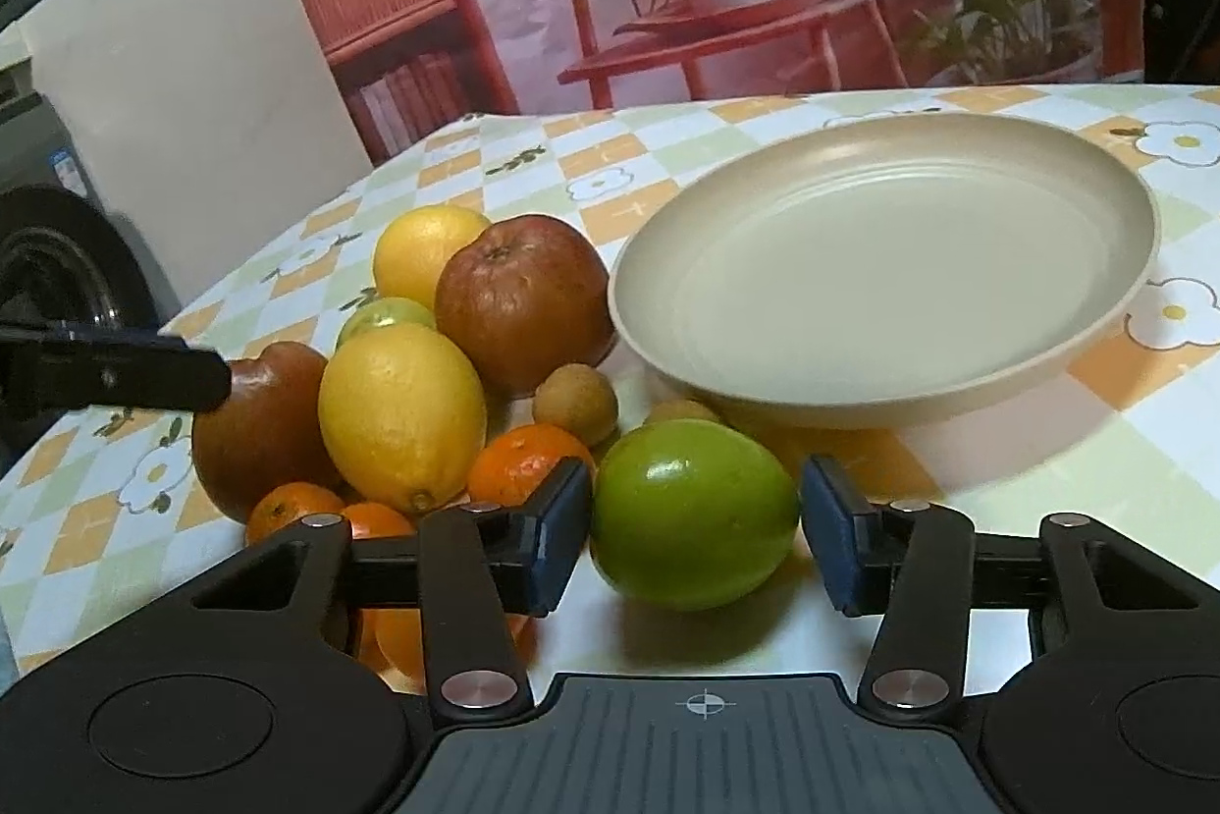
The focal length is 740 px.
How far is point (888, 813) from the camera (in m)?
0.043
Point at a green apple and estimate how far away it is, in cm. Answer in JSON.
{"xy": [694, 509], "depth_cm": 13.1}
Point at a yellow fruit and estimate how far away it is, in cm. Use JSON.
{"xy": [399, 407], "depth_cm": 20.4}
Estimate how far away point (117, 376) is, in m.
0.143
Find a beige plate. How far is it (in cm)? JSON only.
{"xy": [885, 269], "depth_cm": 26.3}
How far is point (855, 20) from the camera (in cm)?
95.2
